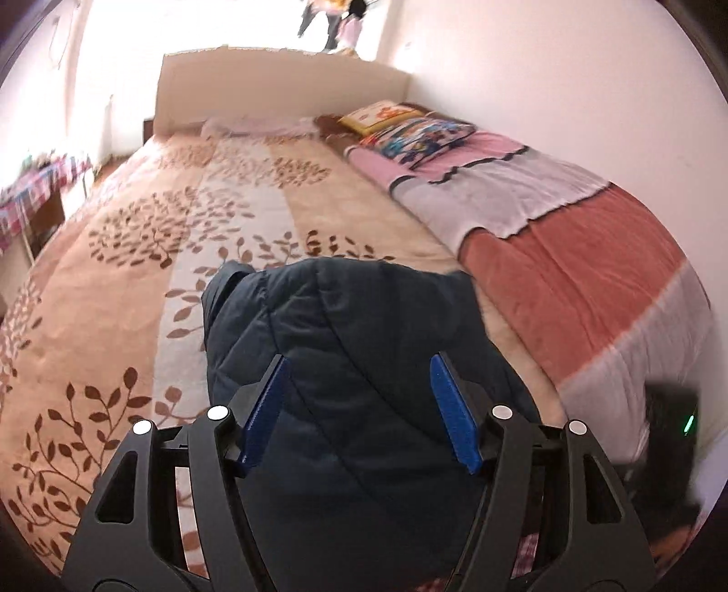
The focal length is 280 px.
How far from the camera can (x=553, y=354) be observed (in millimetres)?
383

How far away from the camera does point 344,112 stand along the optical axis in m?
1.646

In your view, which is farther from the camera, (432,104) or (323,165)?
(432,104)

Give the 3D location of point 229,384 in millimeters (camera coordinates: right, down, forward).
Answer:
(-115, 81, 215)

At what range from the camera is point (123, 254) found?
39.6 cm

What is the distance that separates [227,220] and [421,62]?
6.360ft

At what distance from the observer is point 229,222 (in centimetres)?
54.8

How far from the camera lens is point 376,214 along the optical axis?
0.725 m

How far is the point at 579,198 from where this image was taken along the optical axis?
0.614m

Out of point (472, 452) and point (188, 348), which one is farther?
point (188, 348)

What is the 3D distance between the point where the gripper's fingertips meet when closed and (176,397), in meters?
0.258

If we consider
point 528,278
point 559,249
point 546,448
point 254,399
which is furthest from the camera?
point 559,249

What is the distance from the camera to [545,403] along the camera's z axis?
35.6 centimetres

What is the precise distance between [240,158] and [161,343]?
34.78 inches

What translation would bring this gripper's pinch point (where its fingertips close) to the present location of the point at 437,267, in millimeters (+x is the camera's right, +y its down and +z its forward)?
(166, -86, 454)

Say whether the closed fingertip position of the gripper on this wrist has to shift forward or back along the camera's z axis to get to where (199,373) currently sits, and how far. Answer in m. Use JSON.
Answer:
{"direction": "forward", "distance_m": 0.154}

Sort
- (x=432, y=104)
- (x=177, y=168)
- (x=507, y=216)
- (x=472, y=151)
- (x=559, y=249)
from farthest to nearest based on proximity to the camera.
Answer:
(x=432, y=104) > (x=472, y=151) > (x=177, y=168) > (x=507, y=216) > (x=559, y=249)

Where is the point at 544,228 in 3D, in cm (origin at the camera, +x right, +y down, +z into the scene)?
(47.5, -16.3, 59.1)

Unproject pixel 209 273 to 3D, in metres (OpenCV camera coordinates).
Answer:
(-0.252, -0.031, 0.419)

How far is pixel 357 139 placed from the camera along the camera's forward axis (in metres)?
1.230

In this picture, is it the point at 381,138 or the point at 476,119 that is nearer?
the point at 381,138

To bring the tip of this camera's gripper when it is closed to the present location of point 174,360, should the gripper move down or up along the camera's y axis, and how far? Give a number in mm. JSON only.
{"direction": "down", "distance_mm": 53}

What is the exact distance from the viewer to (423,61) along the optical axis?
1467 mm

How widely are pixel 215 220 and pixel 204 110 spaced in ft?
4.512

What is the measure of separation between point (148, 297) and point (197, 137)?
132.6cm

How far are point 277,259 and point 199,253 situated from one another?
0.152 meters

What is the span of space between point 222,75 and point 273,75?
33.2cm
